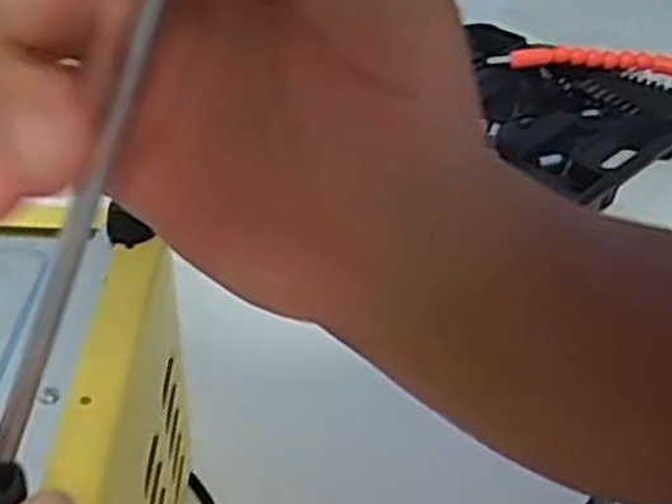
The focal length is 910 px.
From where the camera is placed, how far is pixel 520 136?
0.697 metres

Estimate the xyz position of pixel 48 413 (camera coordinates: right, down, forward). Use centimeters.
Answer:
(-9.0, 5.0, 28.0)

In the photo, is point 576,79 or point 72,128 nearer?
point 72,128

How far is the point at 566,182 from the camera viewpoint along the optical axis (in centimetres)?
67.2

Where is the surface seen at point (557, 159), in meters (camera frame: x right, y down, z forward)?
(0.165, -0.070, 0.687)

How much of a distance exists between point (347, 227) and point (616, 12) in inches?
38.50

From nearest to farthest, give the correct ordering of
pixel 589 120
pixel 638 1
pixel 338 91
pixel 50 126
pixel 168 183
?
pixel 50 126 < pixel 338 91 < pixel 168 183 < pixel 589 120 < pixel 638 1

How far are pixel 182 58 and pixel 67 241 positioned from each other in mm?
41

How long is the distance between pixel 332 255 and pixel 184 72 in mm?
45

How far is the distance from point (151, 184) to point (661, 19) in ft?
3.212

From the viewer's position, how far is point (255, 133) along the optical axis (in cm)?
16.8

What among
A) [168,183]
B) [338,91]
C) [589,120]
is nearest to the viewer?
[338,91]

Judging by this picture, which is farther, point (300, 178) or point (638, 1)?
point (638, 1)

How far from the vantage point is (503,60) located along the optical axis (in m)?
0.780

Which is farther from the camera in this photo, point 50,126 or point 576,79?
point 576,79

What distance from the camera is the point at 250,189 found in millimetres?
173

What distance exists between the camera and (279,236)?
0.572 feet

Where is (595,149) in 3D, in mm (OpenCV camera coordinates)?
(187, -75, 664)

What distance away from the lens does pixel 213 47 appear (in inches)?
6.50

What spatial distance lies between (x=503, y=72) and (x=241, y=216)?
2.097ft

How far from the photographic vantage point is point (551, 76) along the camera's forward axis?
0.797 metres

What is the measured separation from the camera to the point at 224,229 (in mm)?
178
